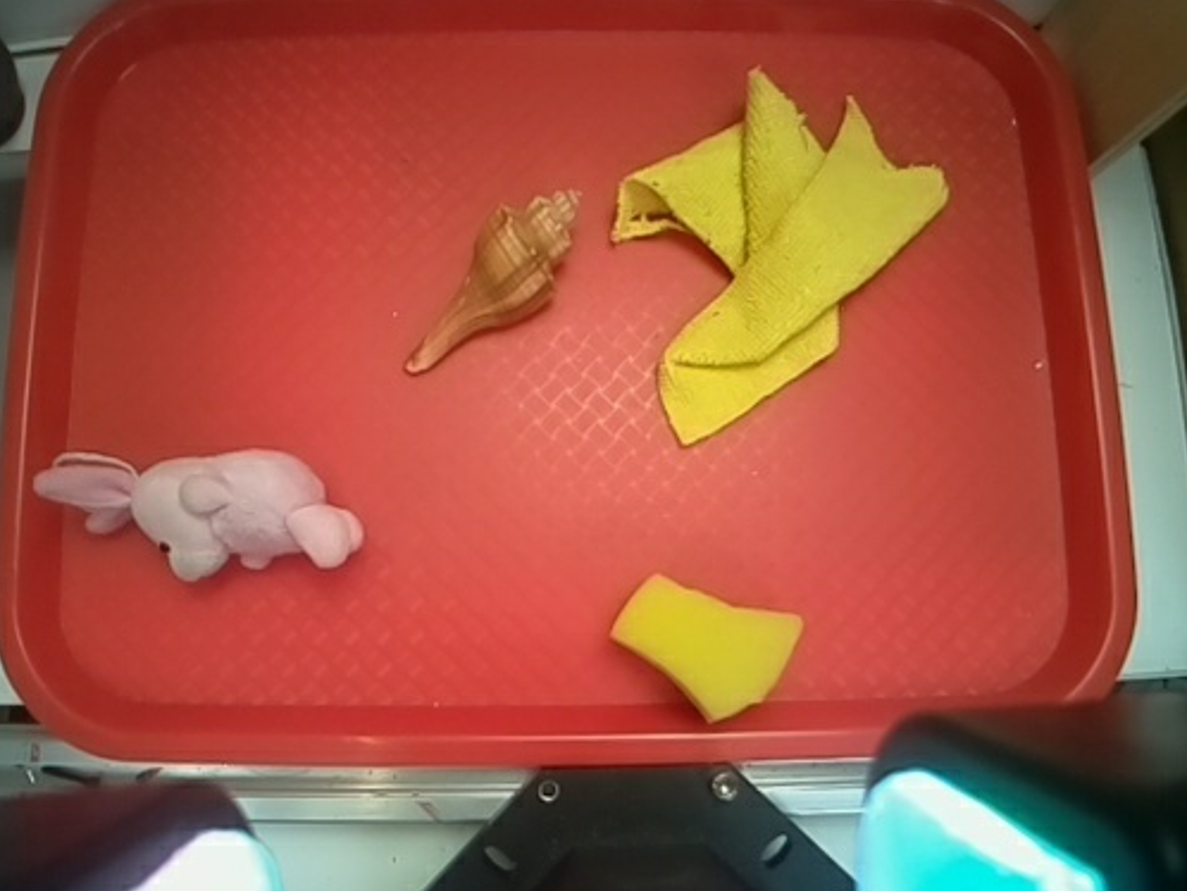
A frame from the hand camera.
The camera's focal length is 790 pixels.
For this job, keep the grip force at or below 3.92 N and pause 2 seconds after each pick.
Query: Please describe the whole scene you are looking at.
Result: I am looking down at a red tray with a few objects spread out on it. A folded yellow cloth is at the upper right, a brown seashell is near the upper middle, a pink toy bunny lies at the lower left, and a yellow foam-like piece sits near the bottom edge. Parts of my gripper show along the bottom of the view.
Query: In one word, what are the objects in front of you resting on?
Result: Tray
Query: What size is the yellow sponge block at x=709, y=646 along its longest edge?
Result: I'd guess 5.6 cm.
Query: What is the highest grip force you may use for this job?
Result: The highest grip force I may use is 3.92 N.
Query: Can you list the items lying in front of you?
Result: I can see a spiral seashell, a yellow cloth, a pink plush bunny and a yellow sponge-like block.
